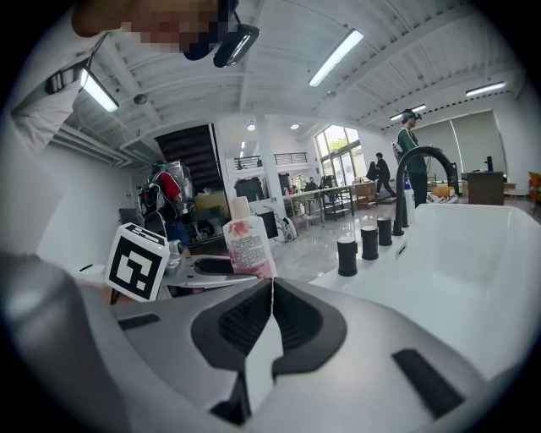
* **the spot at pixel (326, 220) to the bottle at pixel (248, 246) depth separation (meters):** 3.04
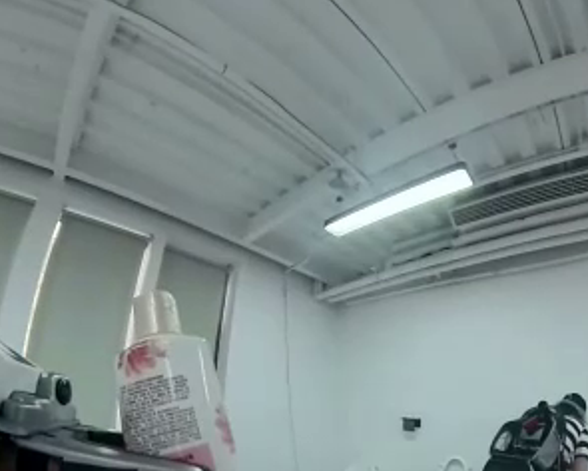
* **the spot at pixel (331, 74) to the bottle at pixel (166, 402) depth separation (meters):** 1.67
